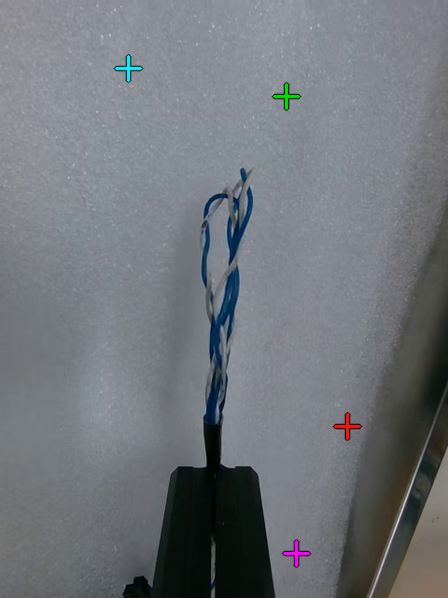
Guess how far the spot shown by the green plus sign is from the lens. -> 3.9 inches
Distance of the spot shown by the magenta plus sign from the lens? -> 6.3 inches
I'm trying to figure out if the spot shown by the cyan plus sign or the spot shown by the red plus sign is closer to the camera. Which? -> The spot shown by the cyan plus sign
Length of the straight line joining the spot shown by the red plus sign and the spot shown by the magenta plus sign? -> 2.6 inches
